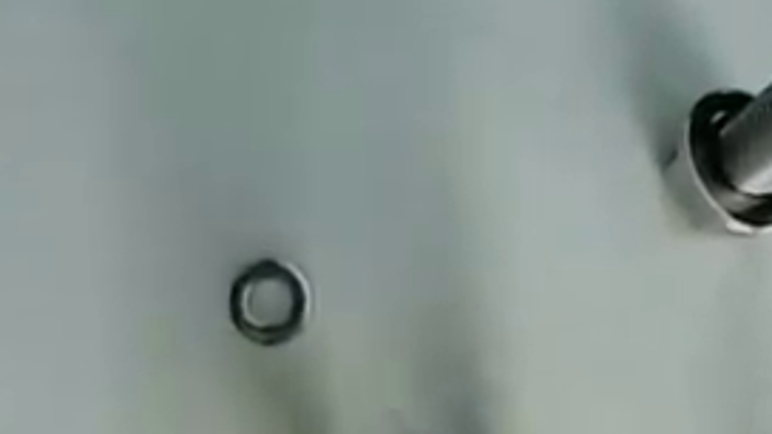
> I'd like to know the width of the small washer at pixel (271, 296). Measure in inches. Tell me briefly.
In reality, the small washer at pixel (271, 296) is 0.7 inches wide.
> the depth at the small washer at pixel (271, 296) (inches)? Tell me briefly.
The small washer at pixel (271, 296) sits 5.3 inches from the camera.
